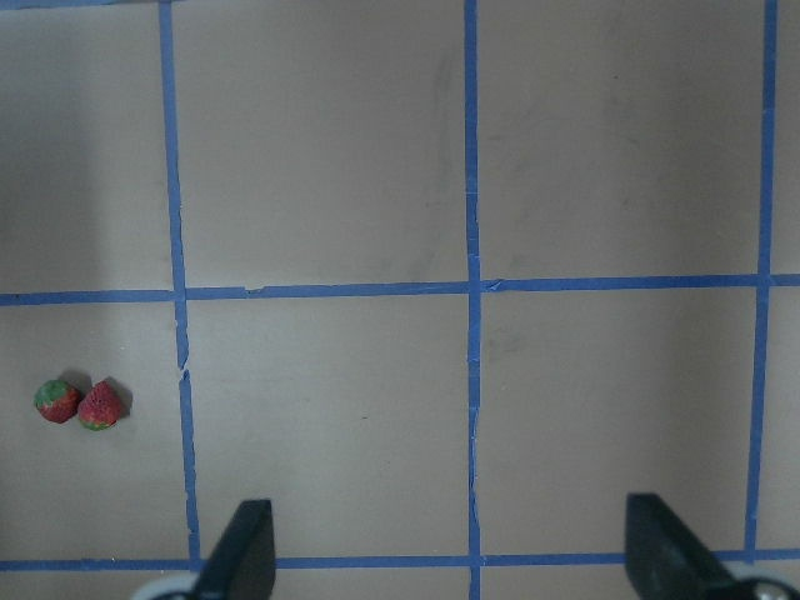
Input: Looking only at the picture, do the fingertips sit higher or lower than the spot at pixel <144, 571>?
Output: Higher.
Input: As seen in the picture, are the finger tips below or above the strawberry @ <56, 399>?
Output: Below.
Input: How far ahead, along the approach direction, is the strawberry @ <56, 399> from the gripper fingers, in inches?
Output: 11.6 in.
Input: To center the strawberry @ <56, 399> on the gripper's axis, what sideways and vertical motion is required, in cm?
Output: Left 29.0 cm; down 5.1 cm.
